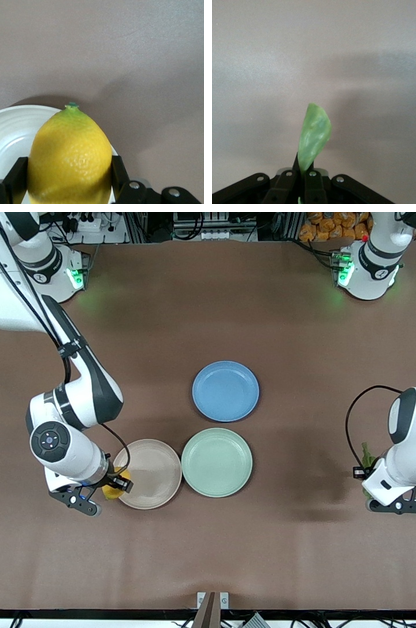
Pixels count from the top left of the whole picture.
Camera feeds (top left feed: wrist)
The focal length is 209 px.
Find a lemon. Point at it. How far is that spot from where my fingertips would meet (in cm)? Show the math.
Where the fingertips would meet: at (69, 164), depth ≈ 16.4 cm
Lemon: at (70, 160), depth ≈ 12.2 cm
Ahead = object depth − fingertip depth = 12.2 − 16.4 = -4.2 cm
Right of the fingertips ≈ 0.3 cm
Down from the fingertips ≈ -1.7 cm
Straight-line distance = √(ahead² + right² + down²) = √((-4.2)² + 0.3² + (-1.7)²) = 4.5 cm
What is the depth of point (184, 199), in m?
0.098
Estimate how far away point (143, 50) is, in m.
0.214
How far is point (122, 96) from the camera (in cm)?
22.1
